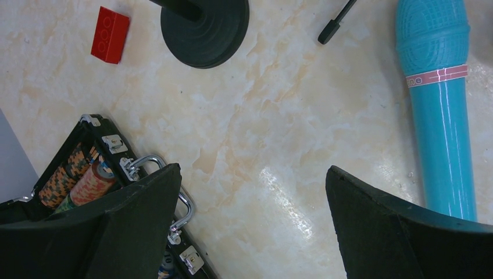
30 mm forward along the gripper axis — would that still leave it short of the cyan microphone @ (x=439, y=116)? True or false? -> True
Is the cyan microphone @ (x=439, y=116) right of the gripper or left of it? -> right
